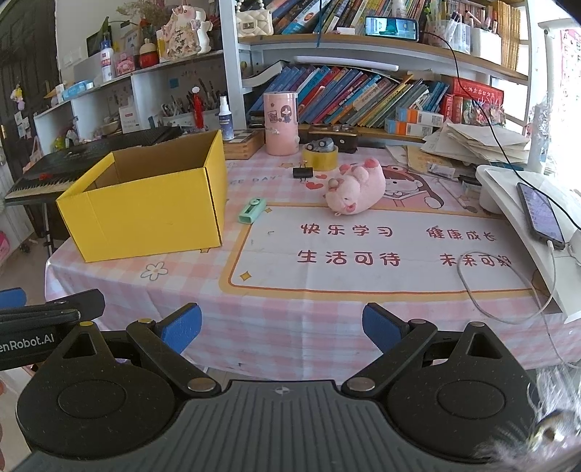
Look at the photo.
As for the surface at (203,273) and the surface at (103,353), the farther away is the surface at (203,273).
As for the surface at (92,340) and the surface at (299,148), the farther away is the surface at (299,148).
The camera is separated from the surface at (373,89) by 68.7 centimetres.
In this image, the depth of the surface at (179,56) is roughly 63.0 centimetres.
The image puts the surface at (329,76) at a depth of 69.3 centimetres.
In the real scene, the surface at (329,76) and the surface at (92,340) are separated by 84.3 centimetres, point to point.
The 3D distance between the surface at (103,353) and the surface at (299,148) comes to 70.9 centimetres.
